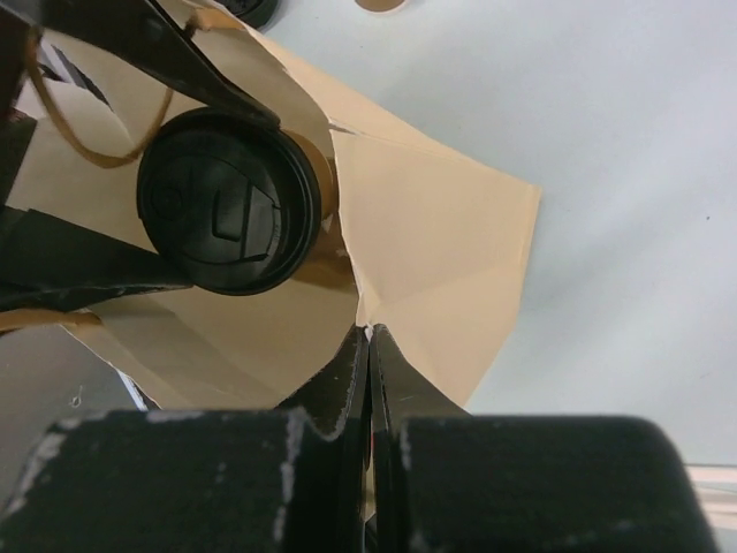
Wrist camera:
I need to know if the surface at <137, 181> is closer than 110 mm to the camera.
no
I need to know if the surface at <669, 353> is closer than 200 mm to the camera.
no
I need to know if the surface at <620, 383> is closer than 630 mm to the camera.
yes
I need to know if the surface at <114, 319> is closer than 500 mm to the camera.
yes
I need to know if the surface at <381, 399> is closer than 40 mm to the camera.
no
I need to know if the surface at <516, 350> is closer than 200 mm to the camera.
no
